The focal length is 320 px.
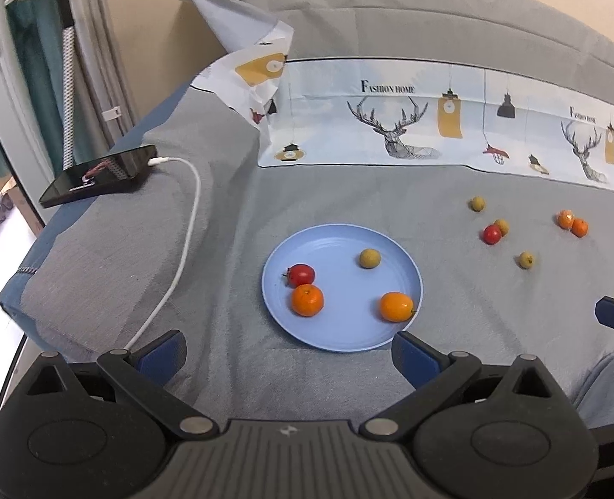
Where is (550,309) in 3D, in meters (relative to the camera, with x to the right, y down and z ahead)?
(0.357, 0.085, 0.353)

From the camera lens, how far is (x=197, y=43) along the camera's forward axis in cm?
73.4

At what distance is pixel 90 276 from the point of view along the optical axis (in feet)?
0.706

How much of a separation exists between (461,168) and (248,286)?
0.495 metres

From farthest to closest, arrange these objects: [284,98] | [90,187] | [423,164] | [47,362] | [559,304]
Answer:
[284,98] → [423,164] → [559,304] → [90,187] → [47,362]

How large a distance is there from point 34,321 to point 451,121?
2.758 feet

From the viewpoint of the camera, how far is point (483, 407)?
0.061 metres

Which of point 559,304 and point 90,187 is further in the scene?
point 559,304

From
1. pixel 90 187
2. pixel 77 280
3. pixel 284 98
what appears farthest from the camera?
pixel 284 98

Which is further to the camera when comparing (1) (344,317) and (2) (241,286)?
(2) (241,286)

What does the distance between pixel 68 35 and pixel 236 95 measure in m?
0.440

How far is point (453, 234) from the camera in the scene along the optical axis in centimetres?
46.8

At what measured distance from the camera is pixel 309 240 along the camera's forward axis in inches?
17.36

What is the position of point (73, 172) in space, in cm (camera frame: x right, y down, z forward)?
(-30.0, -10.3, 31.7)

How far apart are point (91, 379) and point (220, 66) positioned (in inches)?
23.99

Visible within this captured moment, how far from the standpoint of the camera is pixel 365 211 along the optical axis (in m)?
0.509

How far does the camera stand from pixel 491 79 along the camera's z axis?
0.589m

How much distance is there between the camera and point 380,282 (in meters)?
0.399

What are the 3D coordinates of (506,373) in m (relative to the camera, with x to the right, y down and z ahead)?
(0.060, 0.036, 0.075)

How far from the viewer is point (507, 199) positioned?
1.733 ft

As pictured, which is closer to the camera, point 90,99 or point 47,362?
point 47,362

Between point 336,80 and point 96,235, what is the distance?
1.974ft

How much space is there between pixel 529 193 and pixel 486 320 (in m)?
0.372
